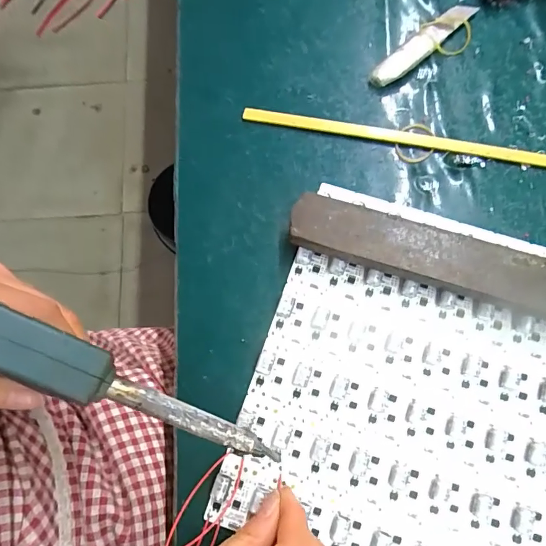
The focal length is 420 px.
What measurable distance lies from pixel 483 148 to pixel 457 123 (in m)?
0.028

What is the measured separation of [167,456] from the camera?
32.6 cm

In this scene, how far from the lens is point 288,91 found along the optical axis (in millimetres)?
340

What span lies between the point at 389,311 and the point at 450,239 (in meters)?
0.061

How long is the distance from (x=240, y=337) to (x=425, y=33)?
0.278 m

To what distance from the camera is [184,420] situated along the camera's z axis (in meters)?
0.211

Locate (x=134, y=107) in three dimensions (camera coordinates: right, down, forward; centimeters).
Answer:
(-36.5, -43.3, 121.2)

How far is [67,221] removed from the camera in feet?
3.859

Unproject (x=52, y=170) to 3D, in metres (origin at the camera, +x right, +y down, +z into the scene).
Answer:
(-0.605, -0.272, 1.251)

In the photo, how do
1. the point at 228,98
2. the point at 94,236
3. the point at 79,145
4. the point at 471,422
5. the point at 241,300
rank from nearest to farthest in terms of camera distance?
the point at 471,422
the point at 241,300
the point at 228,98
the point at 94,236
the point at 79,145

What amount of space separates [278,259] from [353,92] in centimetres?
14.7

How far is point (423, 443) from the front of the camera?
0.249m

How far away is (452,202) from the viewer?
303 mm

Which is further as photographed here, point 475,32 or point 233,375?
point 475,32

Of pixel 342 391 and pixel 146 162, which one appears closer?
pixel 342 391

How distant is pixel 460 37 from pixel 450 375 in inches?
10.43

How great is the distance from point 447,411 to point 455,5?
320 millimetres

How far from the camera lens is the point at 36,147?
4.258 ft

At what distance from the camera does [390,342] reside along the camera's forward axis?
27.0 centimetres

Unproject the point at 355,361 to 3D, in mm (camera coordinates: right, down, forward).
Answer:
(55, 59, 269)

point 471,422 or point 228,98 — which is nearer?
point 471,422

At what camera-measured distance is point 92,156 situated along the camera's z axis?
1.269 metres

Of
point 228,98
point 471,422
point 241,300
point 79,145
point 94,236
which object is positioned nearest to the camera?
point 471,422
